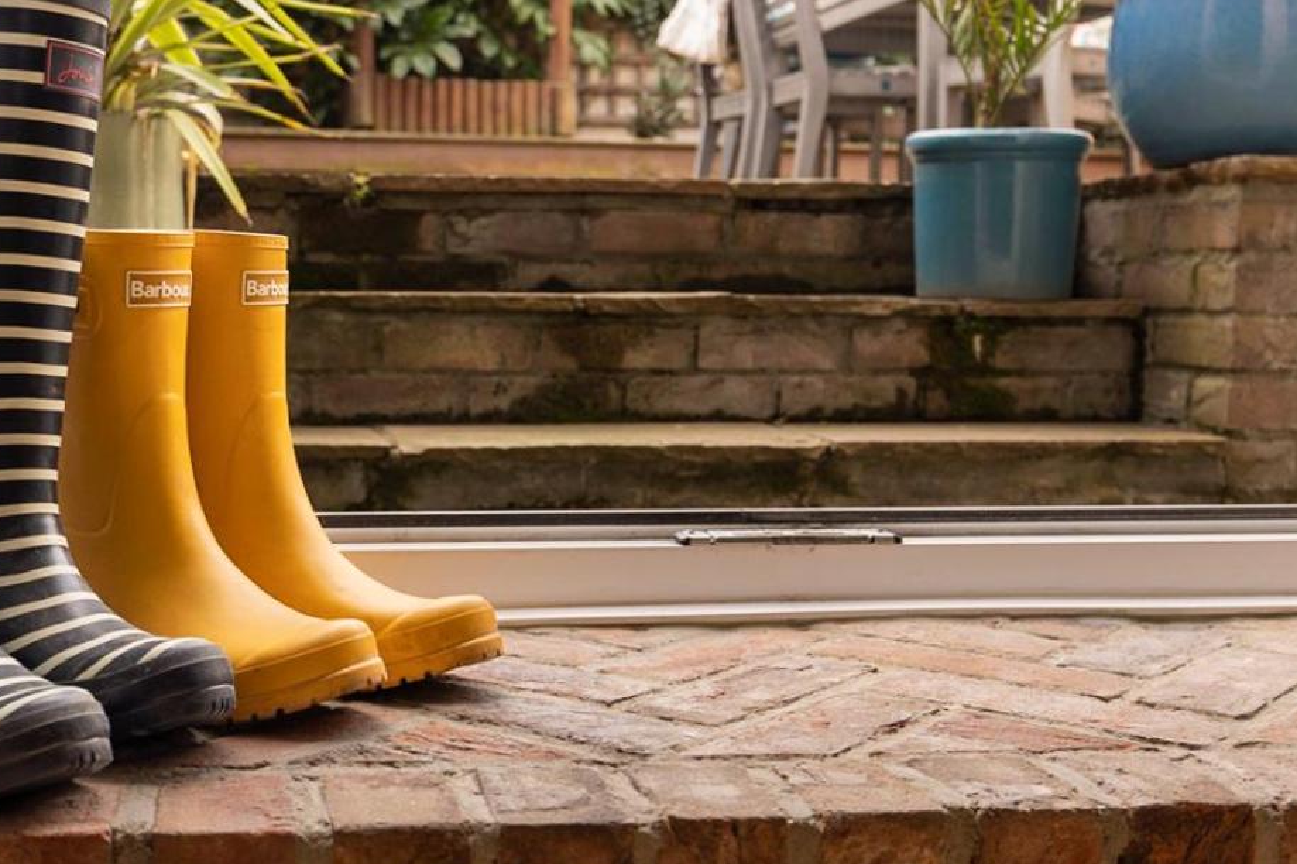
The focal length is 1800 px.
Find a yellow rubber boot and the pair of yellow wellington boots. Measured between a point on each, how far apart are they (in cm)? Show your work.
Yellow rubber boot: pixel (161, 493), depth ~ 88.4 cm
Pair of yellow wellington boots: pixel (222, 479), depth ~ 93.8 cm
Gap in the image plane ~ 2.5 cm
Depth gap = 93.8 - 88.4 = 5.4 cm
Distance = sqrt(gap in the image plane**2 + depth gap**2) = sqrt(2.5**2 + 5.4**2) = 6.0 cm
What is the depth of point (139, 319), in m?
0.874
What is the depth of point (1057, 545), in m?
1.154
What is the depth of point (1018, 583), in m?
1.152
